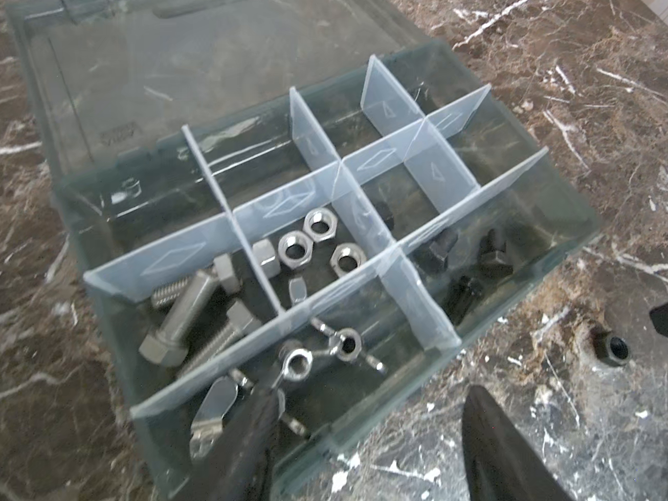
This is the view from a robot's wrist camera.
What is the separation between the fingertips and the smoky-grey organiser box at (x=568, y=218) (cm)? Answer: Around 23.6 centimetres
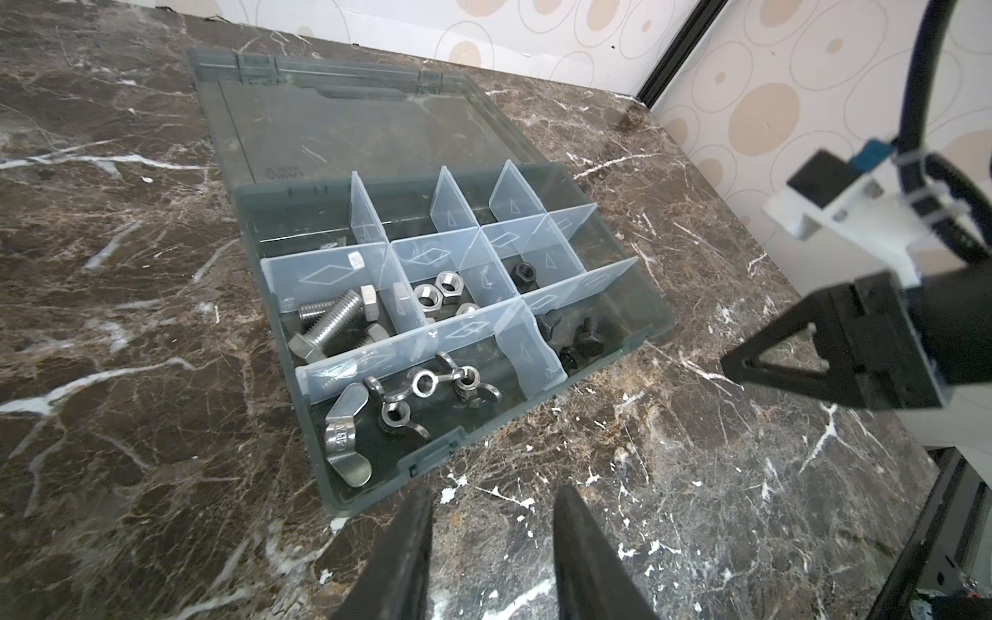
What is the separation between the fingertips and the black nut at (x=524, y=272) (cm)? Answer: Around 25.6 centimetres
